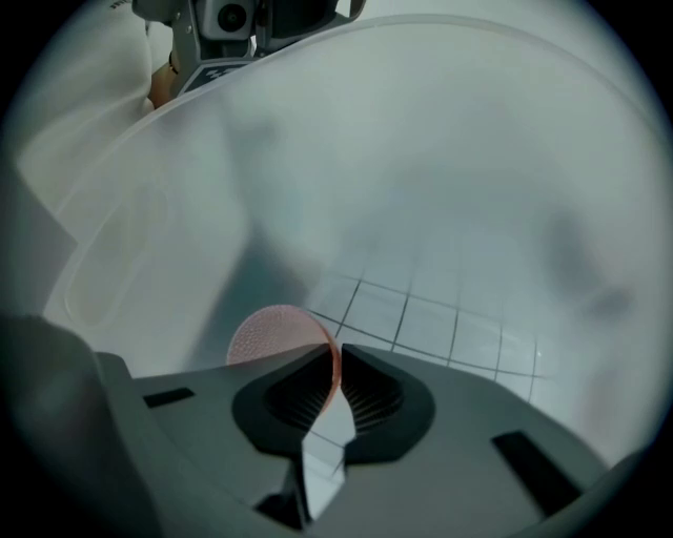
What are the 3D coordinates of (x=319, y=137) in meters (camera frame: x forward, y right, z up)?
(0.157, -0.023, 0.152)

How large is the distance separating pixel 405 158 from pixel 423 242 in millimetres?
124

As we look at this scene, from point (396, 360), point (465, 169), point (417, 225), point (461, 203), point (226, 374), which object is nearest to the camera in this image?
point (226, 374)

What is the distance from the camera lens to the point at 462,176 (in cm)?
13.5

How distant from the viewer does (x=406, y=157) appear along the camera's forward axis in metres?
0.146

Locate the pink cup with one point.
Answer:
(272,333)

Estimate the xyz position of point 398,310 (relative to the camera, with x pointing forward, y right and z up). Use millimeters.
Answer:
(341, 136, -102)

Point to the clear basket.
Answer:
[473, 159]

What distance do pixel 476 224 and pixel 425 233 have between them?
72 millimetres

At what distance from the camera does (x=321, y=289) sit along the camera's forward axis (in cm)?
37.5

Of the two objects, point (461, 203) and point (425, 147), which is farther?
point (461, 203)

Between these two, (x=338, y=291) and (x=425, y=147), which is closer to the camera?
(x=425, y=147)

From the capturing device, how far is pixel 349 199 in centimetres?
21.1

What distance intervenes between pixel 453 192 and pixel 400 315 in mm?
272

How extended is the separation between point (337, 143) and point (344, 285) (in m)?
0.282

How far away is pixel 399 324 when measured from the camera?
334mm

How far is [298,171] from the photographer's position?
0.200 metres

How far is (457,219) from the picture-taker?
173mm

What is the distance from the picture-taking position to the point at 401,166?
0.156m
